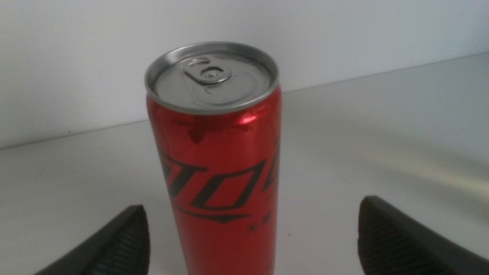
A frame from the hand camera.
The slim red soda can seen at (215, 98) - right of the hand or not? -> no
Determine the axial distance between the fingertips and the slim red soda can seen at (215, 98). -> I'd say 2.7 in.
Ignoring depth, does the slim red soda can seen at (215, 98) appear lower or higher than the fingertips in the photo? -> In the photo, the slim red soda can seen at (215, 98) appears higher than the fingertips.
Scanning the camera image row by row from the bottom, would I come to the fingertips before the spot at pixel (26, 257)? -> No.
